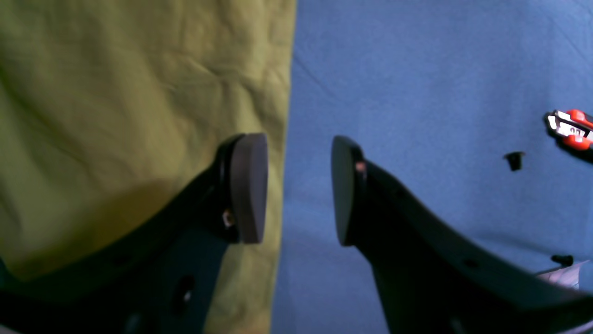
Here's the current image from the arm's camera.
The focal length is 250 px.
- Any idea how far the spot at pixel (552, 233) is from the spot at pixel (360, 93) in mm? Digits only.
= 196
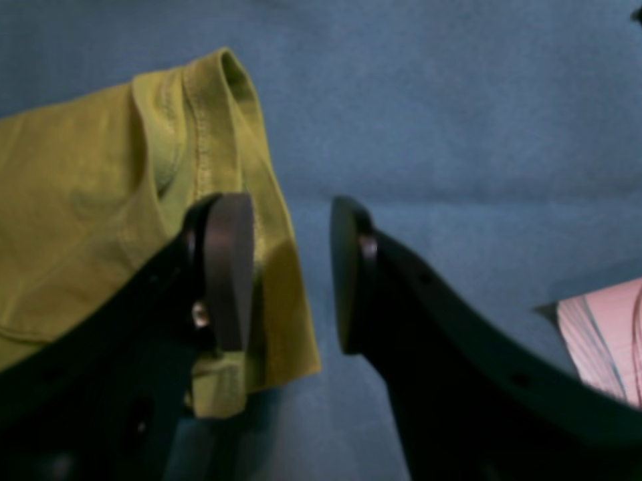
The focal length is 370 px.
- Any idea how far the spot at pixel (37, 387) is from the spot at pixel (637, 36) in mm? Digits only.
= 217
